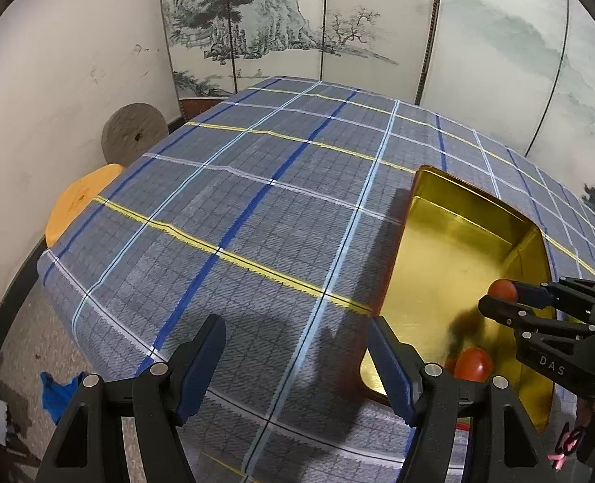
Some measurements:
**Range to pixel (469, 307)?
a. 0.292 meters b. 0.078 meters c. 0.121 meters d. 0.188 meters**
d

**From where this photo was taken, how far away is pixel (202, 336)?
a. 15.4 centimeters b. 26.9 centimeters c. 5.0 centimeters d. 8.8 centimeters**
d

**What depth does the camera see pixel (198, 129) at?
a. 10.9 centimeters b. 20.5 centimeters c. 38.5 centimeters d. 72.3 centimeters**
c

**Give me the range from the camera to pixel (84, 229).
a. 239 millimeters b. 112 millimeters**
a

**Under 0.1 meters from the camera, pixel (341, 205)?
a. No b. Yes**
a

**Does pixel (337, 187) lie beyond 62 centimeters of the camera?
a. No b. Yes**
a

